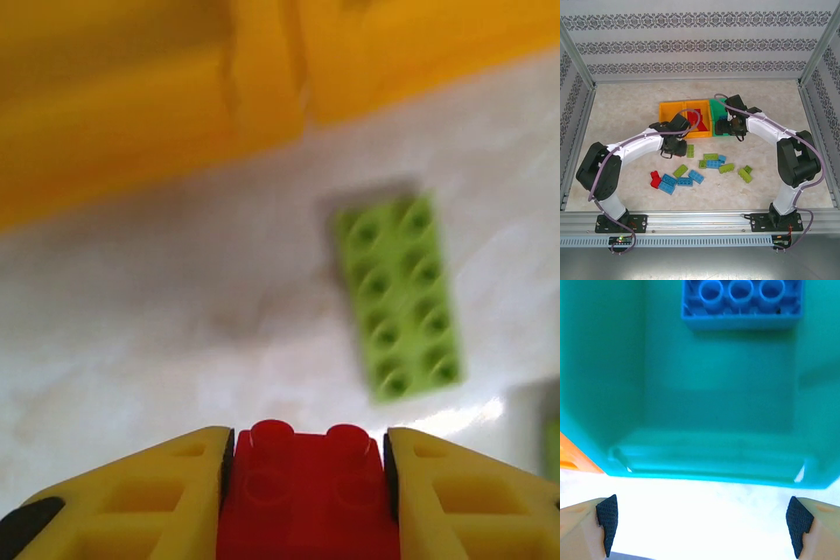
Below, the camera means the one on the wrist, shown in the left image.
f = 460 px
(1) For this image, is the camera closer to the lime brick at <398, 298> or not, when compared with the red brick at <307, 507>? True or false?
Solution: False.
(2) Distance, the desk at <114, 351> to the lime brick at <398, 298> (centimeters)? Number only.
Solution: 9.3
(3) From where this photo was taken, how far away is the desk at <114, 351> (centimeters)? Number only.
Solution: 15.3
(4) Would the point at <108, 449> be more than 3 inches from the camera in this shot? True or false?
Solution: True.
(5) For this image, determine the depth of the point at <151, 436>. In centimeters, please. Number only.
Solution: 15.6
